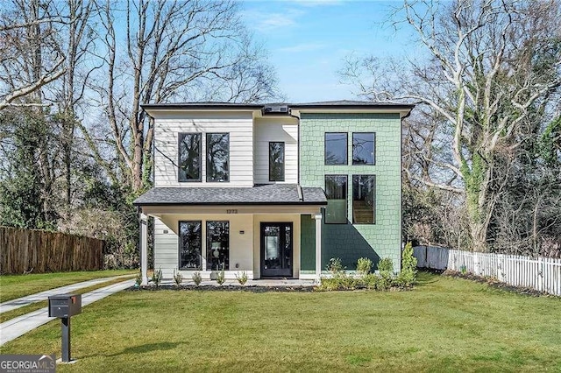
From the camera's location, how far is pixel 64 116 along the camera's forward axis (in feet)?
90.0

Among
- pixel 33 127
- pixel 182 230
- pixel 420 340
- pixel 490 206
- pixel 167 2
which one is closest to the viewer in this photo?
pixel 420 340

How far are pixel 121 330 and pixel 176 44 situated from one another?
23.9m

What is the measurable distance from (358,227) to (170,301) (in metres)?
7.49

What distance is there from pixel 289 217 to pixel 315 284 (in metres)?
2.82

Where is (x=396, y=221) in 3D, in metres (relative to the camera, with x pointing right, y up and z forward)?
(3.94, -1.20, 18.59)

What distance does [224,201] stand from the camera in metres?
16.8

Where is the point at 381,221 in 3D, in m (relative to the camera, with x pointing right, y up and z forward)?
(3.43, -1.17, 18.58)

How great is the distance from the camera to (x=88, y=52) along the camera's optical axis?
94.2 ft

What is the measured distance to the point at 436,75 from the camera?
27109 millimetres

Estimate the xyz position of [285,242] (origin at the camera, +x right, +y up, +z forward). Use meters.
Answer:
(0.17, -1.94, 18.81)

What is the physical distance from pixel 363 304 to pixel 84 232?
59.7 ft

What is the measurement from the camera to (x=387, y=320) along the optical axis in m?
10.8

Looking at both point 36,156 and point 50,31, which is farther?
point 36,156

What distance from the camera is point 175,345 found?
8633 mm

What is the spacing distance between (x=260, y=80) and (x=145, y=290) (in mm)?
19581

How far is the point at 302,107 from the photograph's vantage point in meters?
18.4

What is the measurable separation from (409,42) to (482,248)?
10419mm

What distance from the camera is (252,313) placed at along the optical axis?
11625 mm

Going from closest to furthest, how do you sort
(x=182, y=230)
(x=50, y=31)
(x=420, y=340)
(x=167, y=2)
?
1. (x=420, y=340)
2. (x=50, y=31)
3. (x=182, y=230)
4. (x=167, y=2)

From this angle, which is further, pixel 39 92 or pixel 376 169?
pixel 39 92

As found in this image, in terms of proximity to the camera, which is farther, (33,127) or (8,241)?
(33,127)

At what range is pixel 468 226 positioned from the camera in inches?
914
